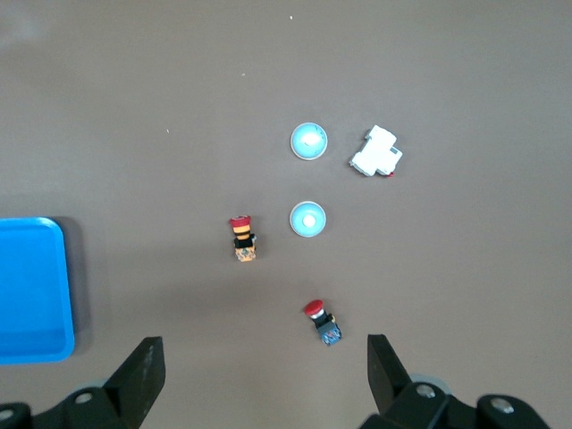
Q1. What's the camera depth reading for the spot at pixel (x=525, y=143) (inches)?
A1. Approx. 24.3 inches

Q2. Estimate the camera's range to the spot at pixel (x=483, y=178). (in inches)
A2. Approx. 24.6 inches

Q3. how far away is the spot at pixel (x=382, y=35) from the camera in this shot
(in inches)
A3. Approx. 23.7 inches

